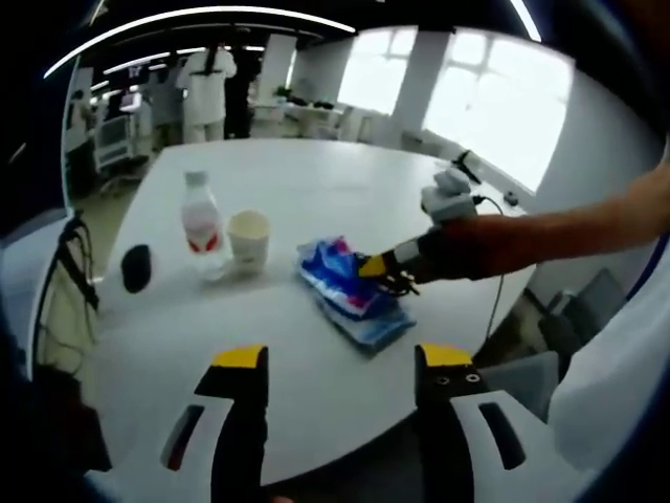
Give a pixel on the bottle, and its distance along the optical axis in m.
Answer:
[202, 225], 0.241 m

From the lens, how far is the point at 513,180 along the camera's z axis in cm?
179.9

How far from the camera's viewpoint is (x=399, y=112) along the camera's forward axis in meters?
2.88

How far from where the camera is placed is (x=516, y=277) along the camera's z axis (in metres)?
0.54

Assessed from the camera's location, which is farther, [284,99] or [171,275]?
[284,99]

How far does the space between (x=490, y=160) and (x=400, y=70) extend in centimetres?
209.9

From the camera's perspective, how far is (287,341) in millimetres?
273

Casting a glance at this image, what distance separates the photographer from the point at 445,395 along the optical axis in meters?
0.06

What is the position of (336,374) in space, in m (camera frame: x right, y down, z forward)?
(-0.007, 0.156, 0.252)

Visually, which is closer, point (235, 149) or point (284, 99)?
point (235, 149)

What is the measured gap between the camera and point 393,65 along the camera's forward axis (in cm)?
268.0

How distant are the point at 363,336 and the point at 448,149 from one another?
2.90 m

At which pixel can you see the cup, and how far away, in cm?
[248, 239], 28.4 cm

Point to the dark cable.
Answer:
(403,282)

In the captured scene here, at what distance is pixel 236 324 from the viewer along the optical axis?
0.27 m

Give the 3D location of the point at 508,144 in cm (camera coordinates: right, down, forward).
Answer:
(187.6, -121.3, 177.2)

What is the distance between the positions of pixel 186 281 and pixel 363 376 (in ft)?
1.00

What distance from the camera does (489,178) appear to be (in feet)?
6.66

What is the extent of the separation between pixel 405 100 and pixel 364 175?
9.406ft

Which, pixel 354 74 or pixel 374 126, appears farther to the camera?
pixel 354 74

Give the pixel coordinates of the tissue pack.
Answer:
[340,279]
